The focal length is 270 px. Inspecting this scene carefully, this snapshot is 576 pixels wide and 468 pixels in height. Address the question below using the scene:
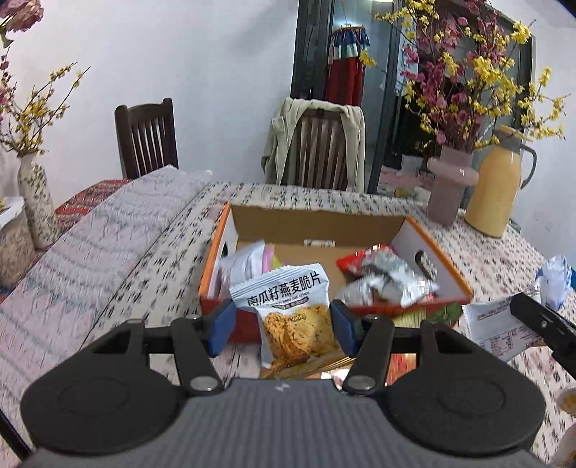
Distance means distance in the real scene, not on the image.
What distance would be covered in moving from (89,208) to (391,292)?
0.663m

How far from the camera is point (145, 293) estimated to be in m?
0.335

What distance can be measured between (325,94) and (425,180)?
2.572 metres

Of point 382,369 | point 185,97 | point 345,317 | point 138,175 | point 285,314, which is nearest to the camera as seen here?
point 382,369

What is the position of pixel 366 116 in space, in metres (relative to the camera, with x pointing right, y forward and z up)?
(0.690, 2.009, 1.018)

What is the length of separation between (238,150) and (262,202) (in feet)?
4.434

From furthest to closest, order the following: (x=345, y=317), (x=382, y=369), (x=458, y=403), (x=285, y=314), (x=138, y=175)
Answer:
(x=138, y=175) → (x=285, y=314) → (x=345, y=317) → (x=382, y=369) → (x=458, y=403)

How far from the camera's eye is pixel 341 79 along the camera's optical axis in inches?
50.69

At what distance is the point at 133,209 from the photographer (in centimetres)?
50.6

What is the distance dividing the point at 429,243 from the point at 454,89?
407 millimetres

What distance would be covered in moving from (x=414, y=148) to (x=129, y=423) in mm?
3971

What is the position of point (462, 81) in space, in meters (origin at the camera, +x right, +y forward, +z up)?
(0.417, 0.444, 0.366)

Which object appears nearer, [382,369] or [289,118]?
[382,369]

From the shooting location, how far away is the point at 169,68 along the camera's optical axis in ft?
3.260

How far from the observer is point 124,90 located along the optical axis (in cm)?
73.2

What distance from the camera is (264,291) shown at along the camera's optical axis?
0.151 metres

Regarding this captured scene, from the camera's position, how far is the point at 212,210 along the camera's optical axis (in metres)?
0.572

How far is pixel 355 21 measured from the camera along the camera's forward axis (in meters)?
1.518

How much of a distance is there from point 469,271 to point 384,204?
0.314 m

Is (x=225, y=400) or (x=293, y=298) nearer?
(x=225, y=400)

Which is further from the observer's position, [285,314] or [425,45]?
[425,45]

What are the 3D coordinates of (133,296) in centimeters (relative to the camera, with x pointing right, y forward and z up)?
(-20.8, 32.6, -8.0)

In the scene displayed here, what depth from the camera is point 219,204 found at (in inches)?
23.63
